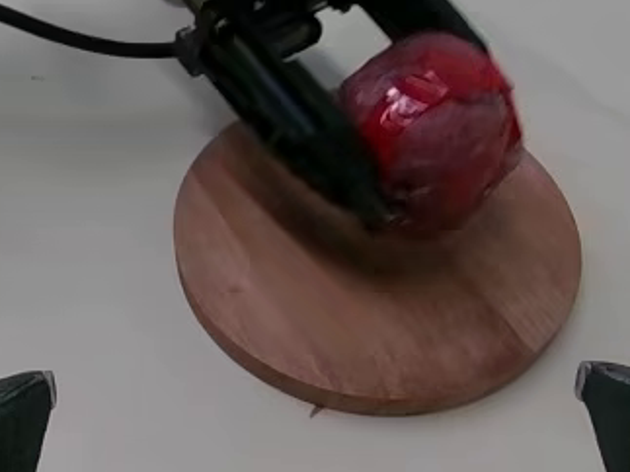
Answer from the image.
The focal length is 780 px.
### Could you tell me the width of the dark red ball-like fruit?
approx. 4.6 centimetres

